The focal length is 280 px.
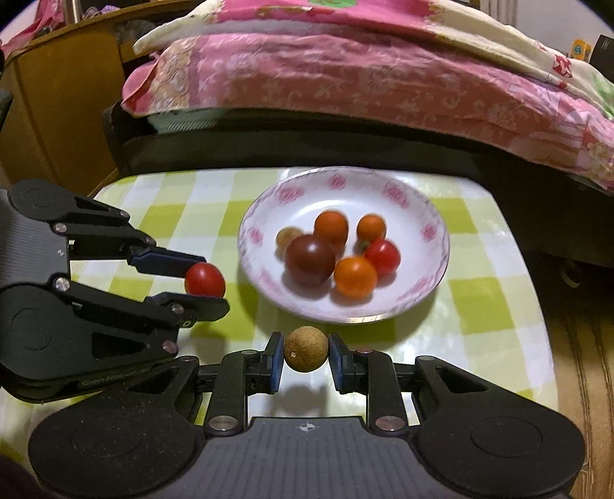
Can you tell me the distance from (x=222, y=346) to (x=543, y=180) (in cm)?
43.8

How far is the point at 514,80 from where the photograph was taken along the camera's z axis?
0.731 ft

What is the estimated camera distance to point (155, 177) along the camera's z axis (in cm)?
35.2

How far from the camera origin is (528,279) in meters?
0.221

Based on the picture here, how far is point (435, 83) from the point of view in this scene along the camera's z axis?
0.248 meters

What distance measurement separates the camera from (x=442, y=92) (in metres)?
0.253

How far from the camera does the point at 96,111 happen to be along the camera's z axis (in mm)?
550

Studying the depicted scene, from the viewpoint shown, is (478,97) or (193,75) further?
(193,75)

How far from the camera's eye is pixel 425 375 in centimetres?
7.8

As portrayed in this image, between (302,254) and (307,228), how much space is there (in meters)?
0.067

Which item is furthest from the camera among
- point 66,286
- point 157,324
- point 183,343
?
point 183,343

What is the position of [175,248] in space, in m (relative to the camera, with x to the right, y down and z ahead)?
(-0.140, -0.024, 0.275)

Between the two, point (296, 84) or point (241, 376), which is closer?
point (241, 376)

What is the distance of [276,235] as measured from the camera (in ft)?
0.810

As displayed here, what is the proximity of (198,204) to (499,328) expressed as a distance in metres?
0.338

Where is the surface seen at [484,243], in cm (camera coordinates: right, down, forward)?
(18.1, -2.9, 25.4)

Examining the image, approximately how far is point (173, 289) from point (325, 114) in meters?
0.262

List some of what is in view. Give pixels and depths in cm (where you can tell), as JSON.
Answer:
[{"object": "wooden cabinet", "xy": [58, 115]}, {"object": "pink quilt", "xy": [345, 81], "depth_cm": 26.8}, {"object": "white floral plate", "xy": [430, 230], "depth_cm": 23.9}, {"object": "small brown fruit", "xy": [288, 237], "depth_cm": 23.9}, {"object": "brown round longan", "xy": [306, 348], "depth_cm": 12.9}]
